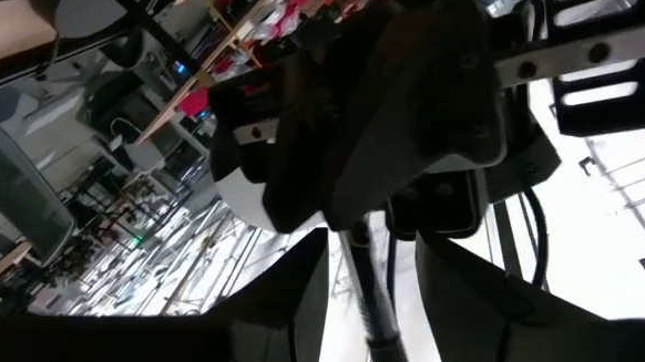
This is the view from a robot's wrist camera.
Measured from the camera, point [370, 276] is 0.10 m away.
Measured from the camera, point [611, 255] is 2.07 m away.
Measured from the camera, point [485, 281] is 0.07 m away.
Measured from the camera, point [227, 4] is 3.38 m away.
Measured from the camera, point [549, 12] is 0.12 m away.
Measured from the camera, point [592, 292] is 1.97 m away.
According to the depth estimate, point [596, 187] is 2.39 m from the camera.
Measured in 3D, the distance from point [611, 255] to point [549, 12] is 2.61 m.
